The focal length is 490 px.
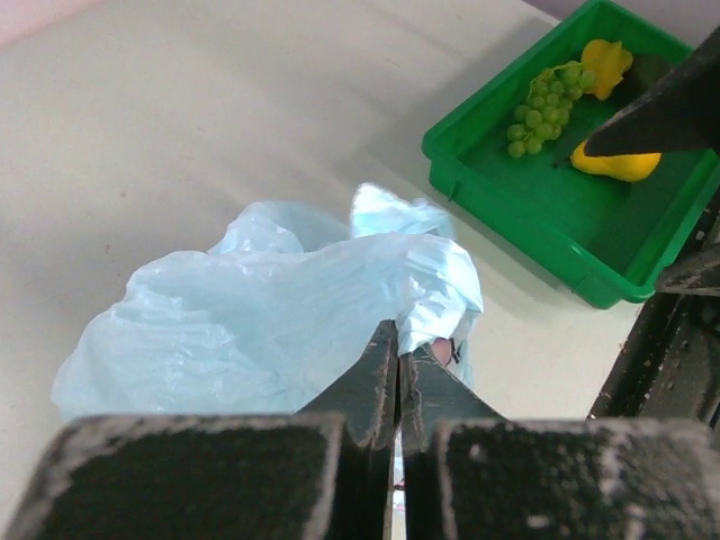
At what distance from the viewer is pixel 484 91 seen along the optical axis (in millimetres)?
489

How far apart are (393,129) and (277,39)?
0.195m

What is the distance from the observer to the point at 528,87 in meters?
0.554

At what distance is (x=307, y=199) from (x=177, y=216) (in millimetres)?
121

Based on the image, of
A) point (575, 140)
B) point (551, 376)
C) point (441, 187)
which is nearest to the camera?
point (551, 376)

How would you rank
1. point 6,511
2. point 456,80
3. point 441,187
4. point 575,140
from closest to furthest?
point 6,511 → point 441,187 → point 575,140 → point 456,80

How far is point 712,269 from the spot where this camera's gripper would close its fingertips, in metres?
0.138

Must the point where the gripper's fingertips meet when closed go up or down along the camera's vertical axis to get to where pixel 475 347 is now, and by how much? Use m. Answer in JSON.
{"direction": "down", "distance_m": 0.048}

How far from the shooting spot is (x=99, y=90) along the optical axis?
0.539 m

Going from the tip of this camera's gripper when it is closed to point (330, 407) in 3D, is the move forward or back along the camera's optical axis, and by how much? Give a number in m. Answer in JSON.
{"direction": "back", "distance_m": 0.065}

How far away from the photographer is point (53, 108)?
522mm

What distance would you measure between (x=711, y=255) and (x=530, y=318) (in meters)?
0.258

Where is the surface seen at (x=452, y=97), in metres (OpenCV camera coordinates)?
(0.111, -0.206, 0.568)

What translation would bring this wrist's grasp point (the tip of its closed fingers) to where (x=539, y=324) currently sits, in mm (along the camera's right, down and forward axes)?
(152, 31, 281)

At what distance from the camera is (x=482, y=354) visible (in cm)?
41.3

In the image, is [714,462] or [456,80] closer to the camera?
[714,462]

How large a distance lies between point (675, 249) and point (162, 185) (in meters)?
0.478

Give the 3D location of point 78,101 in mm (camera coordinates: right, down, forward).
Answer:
(-291, -175, 529)

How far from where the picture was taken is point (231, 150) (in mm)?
508

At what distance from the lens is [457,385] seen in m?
0.092

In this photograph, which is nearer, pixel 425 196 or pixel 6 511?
pixel 6 511

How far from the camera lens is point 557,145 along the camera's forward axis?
0.533 meters

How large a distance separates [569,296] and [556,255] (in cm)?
4.8

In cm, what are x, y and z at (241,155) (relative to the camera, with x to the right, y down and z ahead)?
(-11.9, -11.6, 50.5)

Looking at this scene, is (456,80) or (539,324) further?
(456,80)

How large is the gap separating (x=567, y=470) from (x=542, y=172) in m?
0.532

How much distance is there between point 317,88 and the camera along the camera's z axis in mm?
560
